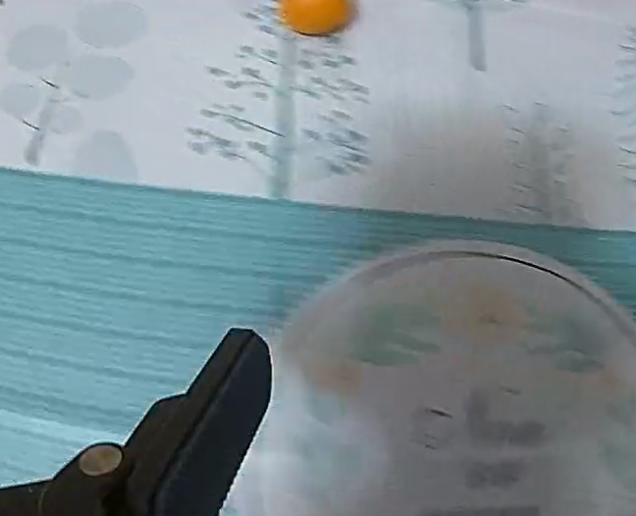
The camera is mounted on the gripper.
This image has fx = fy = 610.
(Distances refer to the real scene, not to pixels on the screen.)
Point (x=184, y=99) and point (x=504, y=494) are 9.4 in apart.
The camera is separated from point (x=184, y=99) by 11.5 in.
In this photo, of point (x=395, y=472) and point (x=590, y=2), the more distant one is point (x=590, y=2).
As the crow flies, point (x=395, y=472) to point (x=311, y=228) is 4.5 in.
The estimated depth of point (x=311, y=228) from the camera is 10.8 in.
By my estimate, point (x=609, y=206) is 11.2 in from the camera.
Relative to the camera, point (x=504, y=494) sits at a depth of 9.4 in.
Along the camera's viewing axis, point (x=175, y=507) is 3.2 in out.
